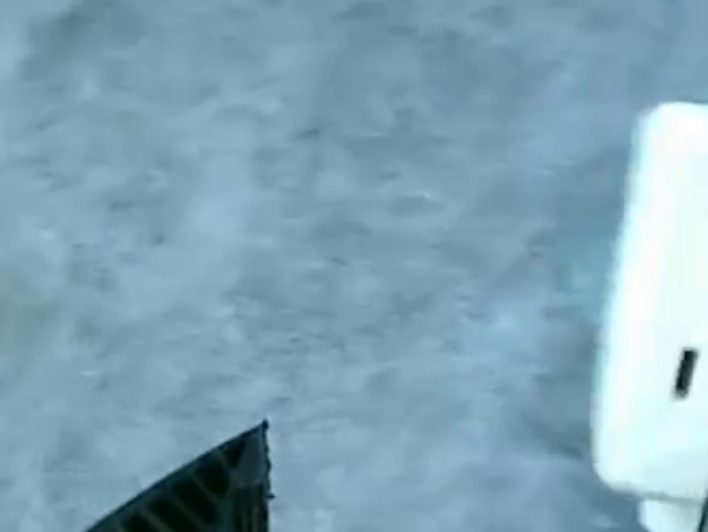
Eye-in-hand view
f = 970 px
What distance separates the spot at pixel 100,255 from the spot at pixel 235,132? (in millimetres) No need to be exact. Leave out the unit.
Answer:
35
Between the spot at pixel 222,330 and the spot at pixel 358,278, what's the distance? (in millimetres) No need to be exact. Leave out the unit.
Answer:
27
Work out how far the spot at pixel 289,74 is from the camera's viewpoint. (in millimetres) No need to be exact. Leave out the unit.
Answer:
154
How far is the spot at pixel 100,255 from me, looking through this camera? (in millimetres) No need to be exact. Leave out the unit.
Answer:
171
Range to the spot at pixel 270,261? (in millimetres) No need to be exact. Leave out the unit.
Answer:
160
